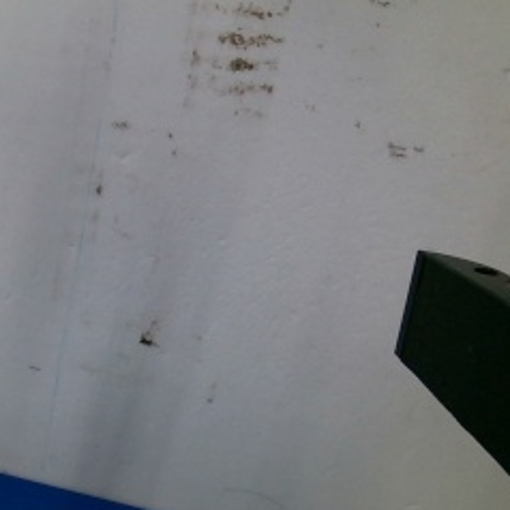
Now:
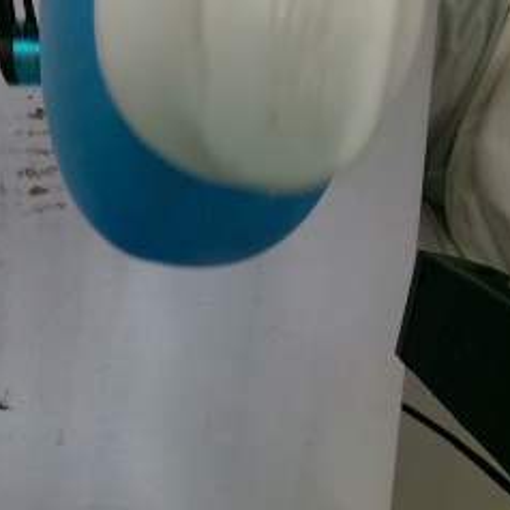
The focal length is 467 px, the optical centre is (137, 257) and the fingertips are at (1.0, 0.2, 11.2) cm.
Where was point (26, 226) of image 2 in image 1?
[219, 108]
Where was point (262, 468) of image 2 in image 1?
[473, 482]
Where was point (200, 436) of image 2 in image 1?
[396, 424]
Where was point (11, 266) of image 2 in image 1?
[190, 160]
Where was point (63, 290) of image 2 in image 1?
[251, 201]
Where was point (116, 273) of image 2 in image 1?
[327, 189]
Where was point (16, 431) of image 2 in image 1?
[156, 375]
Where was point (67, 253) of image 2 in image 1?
[265, 153]
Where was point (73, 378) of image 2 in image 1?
[243, 319]
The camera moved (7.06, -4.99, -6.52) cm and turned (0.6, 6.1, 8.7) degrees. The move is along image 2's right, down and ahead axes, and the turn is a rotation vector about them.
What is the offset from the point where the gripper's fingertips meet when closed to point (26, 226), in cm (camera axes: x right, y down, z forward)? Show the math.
In image 1: (219, 108)
Lens distortion: small
Corrected for the turn = (219, 108) rotated by (-0.6, -6.1, -8.7) degrees = (146, 108)
Parallax in x = 146 - 26 = 120 px
Pixels from centre = 146 - 137 = 9 px
Depth = (focal length × move right - pixels from centre × move ahead) / parallax = (467 × 7.06 - 9 × (-6.52)) / 120 = (3297.02 - (-58.68)) / 120 = 3355.7 / 120 = 28.0 cm
Right of the camera = (x - centre x) × depth / focal length = (26 - 137) × 28.0 / 467 = -6.7 cm
Down from the camera = (y - centre y) × depth / focal length = (226 - 257) × 28.0 / 467 = -1.9 cm
Offset = (right, down, depth) - fingertips = (-6.7, -1.9, 28.0) - (1.0, 0.2, 11.2) = (-7.7, -2.1, 16.8) cm
Between the fingers? no
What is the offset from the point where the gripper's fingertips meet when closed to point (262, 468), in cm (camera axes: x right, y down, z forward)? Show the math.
In image 1: (473, 482)
Lens distortion: small
Corrected for the turn = (473, 482) rotated by (-0.6, -6.1, -8.7) degrees = (432, 426)
Parallax in x = 432 - 262 = 170 px
Pixels from centre = 432 - 137 = 295 px
Depth = (focal length × move right - pixels from centre × move ahead) / parallax = (467 × 7.06 - 295 × (-6.52)) / 170 = (3297.02 - (-1923.4)) / 170 = 5220.42 / 170 = 30.7 cm
Right of the camera ≈ 8.3 cm
Down from the camera ≈ 14.0 cm
Offset = (right, down, depth) - fingertips = (8.3, 14.0, 30.7) - (1.0, 0.2, 11.2) = (7.3, 13.8, 19.5) cm
Between the fingers? no
